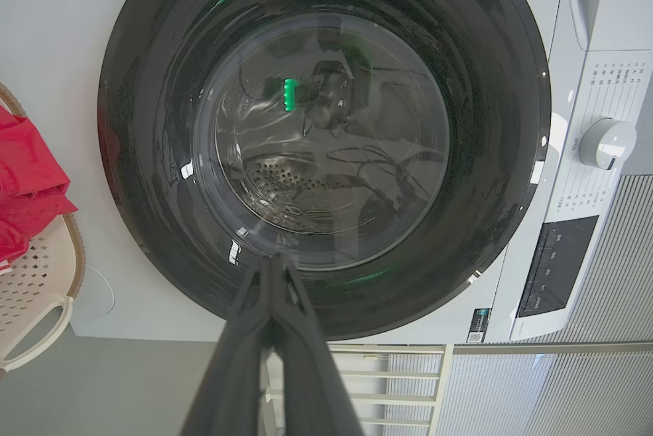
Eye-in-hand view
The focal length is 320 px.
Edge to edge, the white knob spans 49 mm.
